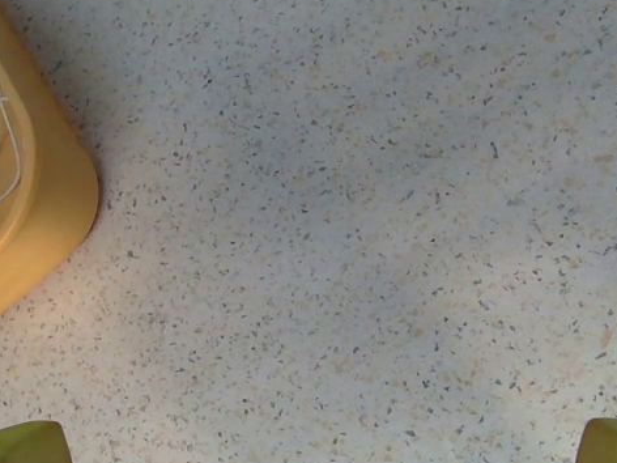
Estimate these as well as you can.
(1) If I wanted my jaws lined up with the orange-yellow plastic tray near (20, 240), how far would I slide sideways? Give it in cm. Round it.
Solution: 13 centimetres left
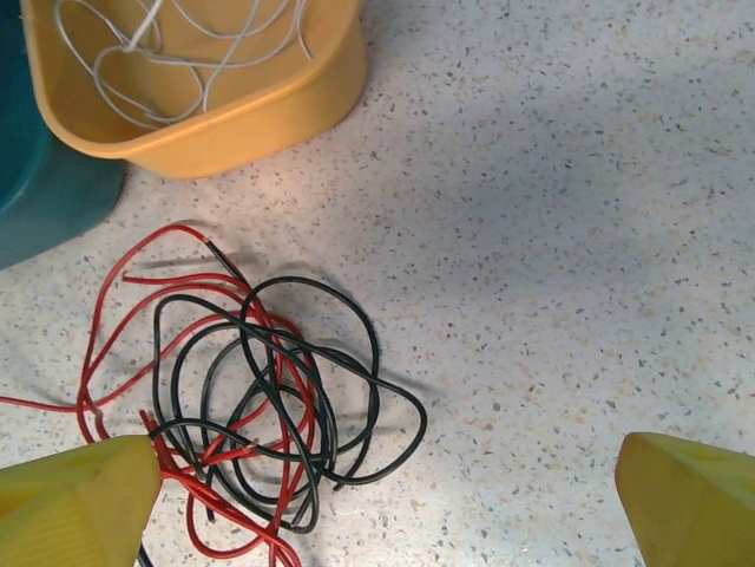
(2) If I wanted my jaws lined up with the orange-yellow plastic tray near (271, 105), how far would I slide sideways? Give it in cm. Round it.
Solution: 5 centimetres left
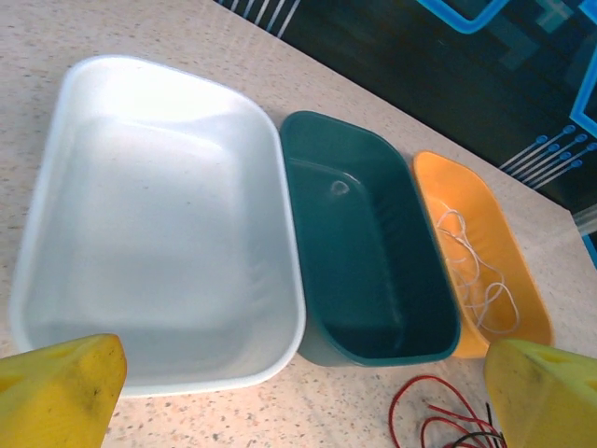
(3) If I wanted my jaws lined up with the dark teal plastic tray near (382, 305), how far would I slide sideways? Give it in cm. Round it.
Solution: 8 centimetres right
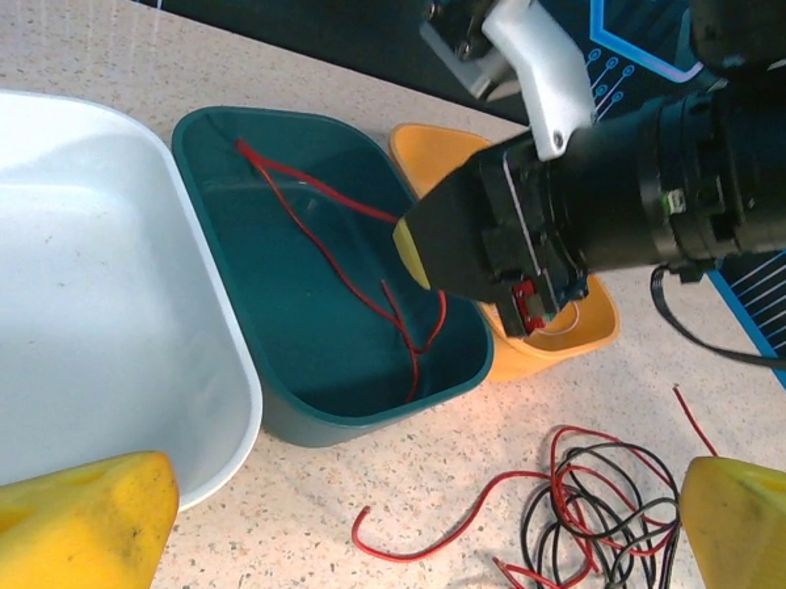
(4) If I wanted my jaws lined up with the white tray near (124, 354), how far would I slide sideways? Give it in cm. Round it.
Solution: 17 centimetres left
